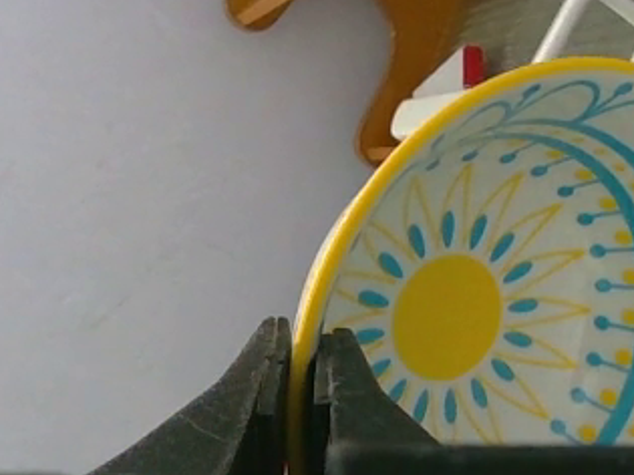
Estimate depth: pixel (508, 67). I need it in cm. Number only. 53
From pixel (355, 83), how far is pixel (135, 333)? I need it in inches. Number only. 10
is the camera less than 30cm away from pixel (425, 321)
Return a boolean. True
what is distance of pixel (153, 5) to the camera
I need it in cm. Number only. 59
